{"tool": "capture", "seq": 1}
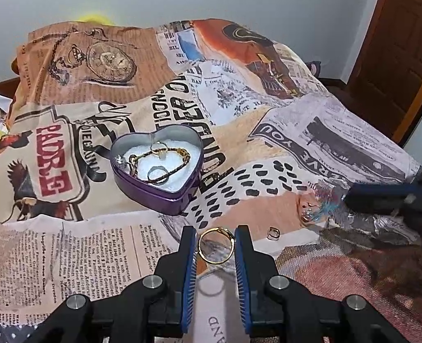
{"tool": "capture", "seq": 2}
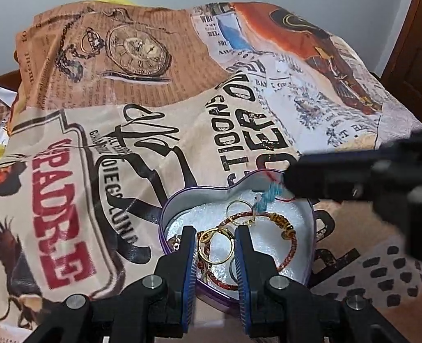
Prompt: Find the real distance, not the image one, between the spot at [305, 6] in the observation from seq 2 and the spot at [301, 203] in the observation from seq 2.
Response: About 156.3 centimetres.

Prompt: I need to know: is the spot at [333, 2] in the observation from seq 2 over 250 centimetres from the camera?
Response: Nope.

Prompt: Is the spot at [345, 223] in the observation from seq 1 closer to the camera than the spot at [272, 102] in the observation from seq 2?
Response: Yep.

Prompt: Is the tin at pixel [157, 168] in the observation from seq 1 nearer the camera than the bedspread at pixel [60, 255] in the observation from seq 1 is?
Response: Nope.

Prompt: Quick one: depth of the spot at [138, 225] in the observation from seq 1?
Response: About 22.9 centimetres.

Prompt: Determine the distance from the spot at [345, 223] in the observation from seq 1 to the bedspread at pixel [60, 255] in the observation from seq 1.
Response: About 25.3 centimetres.

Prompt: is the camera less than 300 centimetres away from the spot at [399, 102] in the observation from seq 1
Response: Yep.

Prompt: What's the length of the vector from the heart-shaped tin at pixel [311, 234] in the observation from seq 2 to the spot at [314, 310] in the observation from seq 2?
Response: About 9.4 centimetres.

